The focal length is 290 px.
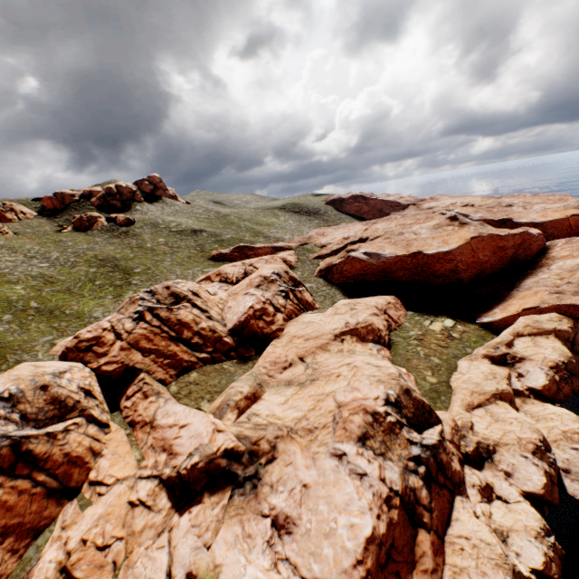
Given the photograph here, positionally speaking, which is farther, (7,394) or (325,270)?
(325,270)

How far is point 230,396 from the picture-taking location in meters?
26.2

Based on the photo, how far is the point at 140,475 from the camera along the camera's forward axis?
842 inches

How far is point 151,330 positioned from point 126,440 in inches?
425

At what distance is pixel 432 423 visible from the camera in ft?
74.8

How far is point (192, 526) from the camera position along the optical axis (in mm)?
18312

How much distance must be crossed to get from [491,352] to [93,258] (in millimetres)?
63643

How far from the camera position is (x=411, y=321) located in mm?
42125

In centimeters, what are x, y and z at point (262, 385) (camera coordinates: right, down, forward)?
(-265, 958, 2880)

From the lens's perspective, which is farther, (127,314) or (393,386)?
(127,314)

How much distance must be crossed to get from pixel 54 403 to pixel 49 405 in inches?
13.3

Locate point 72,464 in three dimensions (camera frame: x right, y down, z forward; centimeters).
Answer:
(-1557, 1258, 2080)

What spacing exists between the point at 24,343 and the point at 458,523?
4400 cm

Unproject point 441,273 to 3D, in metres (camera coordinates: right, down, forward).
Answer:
(25.75, -2.69, 49.19)

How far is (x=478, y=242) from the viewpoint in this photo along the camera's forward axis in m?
47.3

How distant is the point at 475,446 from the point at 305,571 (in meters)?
16.1

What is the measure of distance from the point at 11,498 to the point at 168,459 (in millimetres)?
8967

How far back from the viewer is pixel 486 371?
1191 inches

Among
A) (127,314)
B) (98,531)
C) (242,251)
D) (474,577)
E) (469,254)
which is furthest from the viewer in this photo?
(242,251)

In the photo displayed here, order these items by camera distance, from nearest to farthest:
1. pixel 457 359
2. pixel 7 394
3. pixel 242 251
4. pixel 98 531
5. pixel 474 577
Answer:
pixel 474 577
pixel 98 531
pixel 7 394
pixel 457 359
pixel 242 251

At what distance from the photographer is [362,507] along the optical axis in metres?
16.2

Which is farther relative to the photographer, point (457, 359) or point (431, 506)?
point (457, 359)

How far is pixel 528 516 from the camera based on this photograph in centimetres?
1933
